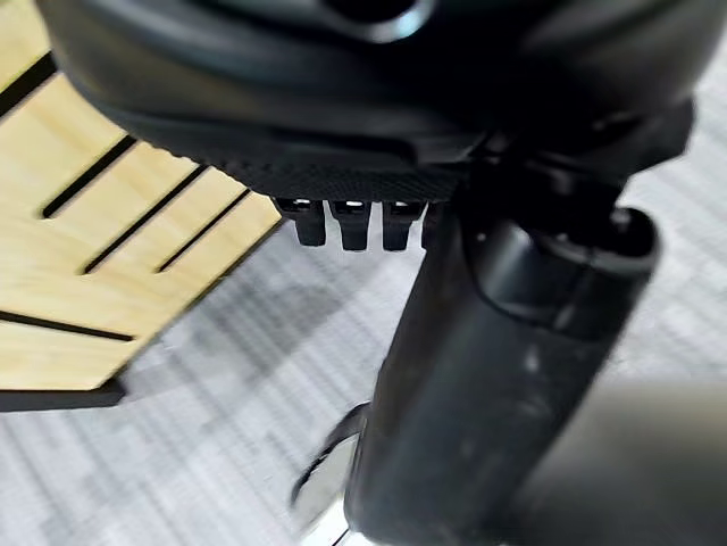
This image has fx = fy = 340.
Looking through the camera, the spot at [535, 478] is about 0.078 m away.
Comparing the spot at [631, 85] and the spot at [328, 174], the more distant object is the spot at [328, 174].
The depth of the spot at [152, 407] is 0.666 m.
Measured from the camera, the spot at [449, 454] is 0.066 m away.
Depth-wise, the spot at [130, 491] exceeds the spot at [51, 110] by 0.341 m.
